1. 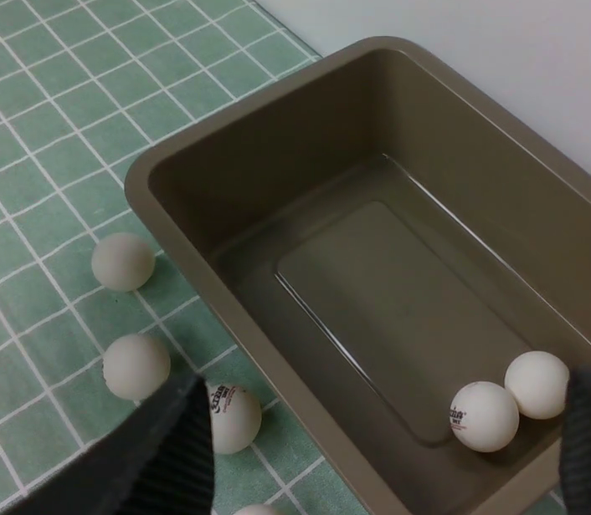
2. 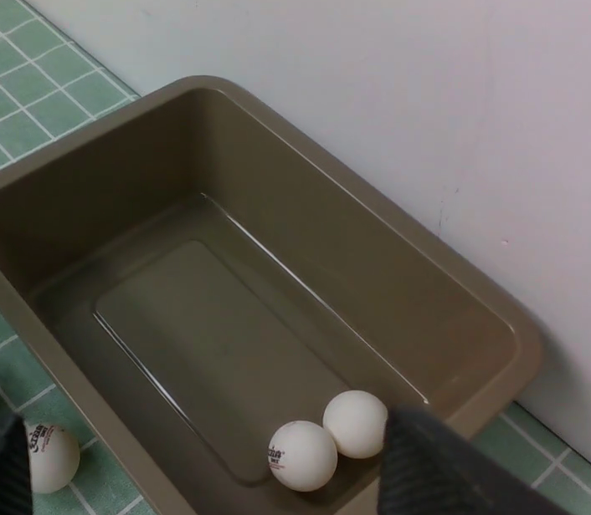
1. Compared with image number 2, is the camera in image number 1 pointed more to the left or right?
left
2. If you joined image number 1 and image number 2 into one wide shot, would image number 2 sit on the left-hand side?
no
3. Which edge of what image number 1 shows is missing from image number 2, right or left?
left
